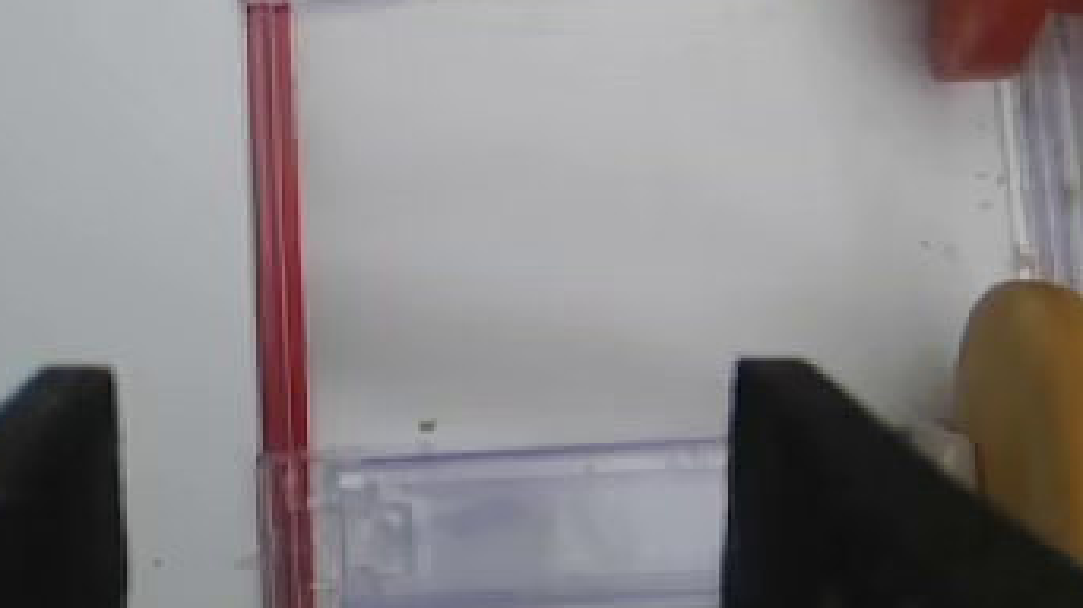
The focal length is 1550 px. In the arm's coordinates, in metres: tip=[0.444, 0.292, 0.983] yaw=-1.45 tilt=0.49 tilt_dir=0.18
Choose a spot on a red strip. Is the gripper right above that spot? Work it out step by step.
Red strip: at (289, 530)
Where the gripper would land: (442, 358)
Gap right in the picture ≈ -0.034 m
Gap up in the picture ≈ -0.036 m
Picture right, in the arm's axes = (cos(yaw), sin(yaw)) = (cos(-1.45), sin(-1.45)) = (0.121, -0.993)
Picture up, in the arm's axes = (-sin(yaw), cos(yaw)) = (0.993, 0.121)
Move = gap right · picture right + gap up · picture up = -0.034 · (0.121, -0.993) + (-0.036) · (0.993, 0.121) = (-0.040, 0.029) m
New position = tip + move = (0.444, 0.292) + (-0.040, 0.029) = (0.404, 0.321) m
Distance to move = √((-0.040)² + 0.029²) = 0.049 m
Lined up (within 0.02 m)? 0.049 ≥ 0.02, so no
